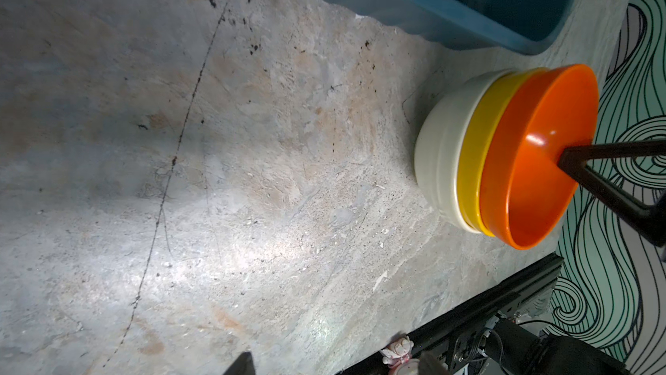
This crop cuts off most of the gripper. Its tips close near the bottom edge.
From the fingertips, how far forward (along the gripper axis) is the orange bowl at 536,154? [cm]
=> 14.5
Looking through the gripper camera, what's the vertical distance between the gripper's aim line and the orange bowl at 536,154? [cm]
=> up: 3.2
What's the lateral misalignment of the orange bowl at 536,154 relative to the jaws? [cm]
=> right: 16.3
